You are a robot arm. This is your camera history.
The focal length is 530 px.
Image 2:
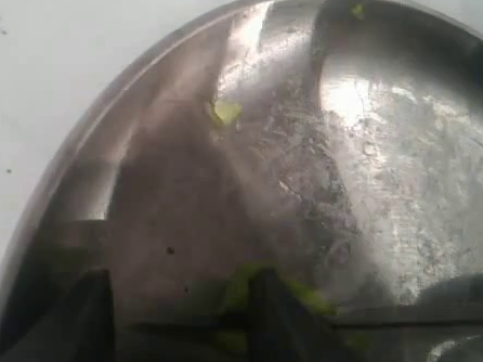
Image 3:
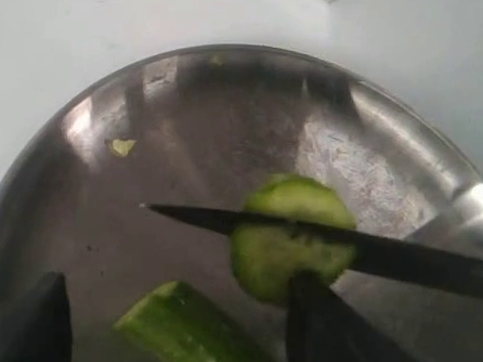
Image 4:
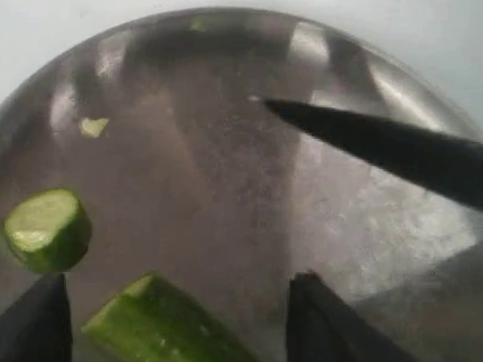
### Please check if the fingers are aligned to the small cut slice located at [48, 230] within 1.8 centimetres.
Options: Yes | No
No

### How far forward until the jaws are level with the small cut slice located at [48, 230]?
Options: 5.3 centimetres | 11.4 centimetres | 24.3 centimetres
5.3 centimetres

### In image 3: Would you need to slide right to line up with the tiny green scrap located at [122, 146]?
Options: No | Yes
No

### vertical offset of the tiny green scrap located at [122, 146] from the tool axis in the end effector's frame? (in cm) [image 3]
0.3 centimetres up.

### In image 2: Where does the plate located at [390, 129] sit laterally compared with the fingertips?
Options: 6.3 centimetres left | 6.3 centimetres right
6.3 centimetres right

